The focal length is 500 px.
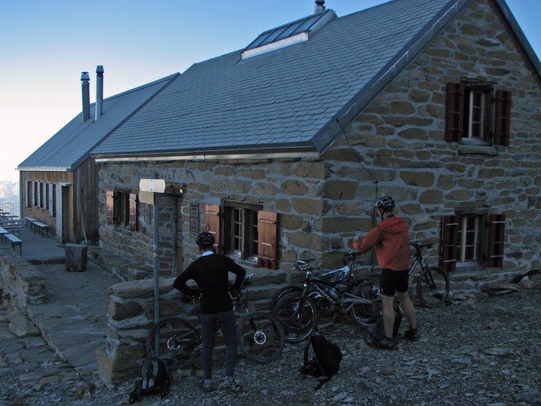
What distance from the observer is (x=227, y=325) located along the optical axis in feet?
16.9

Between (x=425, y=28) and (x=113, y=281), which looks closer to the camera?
(x=425, y=28)

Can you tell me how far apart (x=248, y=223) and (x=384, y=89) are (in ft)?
10.8

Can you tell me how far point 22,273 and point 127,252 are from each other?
348cm

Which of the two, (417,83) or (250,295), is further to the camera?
(417,83)

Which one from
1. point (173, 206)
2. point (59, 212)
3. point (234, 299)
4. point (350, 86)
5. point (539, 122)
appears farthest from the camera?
point (59, 212)

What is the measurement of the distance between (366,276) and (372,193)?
1.26 m

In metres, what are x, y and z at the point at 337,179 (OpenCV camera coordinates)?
(0.96, -0.34, 7.26)

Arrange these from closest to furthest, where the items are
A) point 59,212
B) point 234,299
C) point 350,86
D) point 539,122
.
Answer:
point 234,299 → point 350,86 → point 539,122 → point 59,212

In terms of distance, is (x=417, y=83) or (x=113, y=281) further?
(x=113, y=281)

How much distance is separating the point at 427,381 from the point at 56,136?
78.0 ft

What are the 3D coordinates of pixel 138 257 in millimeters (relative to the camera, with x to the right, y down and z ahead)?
(-3412, 1402, 13020)

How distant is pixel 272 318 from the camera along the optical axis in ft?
19.6

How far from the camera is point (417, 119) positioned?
8.09 metres

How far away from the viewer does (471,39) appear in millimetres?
8722

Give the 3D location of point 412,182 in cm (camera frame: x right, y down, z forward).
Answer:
(227, -33, 807)

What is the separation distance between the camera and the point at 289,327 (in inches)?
258

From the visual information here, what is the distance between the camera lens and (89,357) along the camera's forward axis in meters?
6.99

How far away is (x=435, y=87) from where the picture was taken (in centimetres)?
830

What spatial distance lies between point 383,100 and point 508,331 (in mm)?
3728

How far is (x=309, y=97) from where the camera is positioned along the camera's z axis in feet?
27.8

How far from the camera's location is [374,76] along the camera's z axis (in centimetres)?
755

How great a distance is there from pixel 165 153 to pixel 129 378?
239 inches
